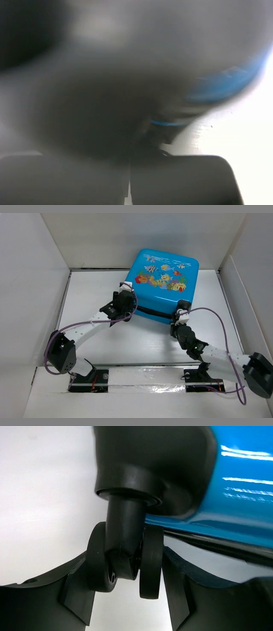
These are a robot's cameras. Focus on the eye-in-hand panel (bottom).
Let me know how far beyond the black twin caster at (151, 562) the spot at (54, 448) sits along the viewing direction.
~8.6 inches
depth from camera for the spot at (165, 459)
~3.2 inches
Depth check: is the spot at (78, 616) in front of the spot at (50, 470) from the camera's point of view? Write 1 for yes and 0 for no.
1
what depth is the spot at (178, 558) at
~4.3 inches
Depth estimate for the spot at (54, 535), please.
~12.2 inches
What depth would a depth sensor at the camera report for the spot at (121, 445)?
~3.3 inches
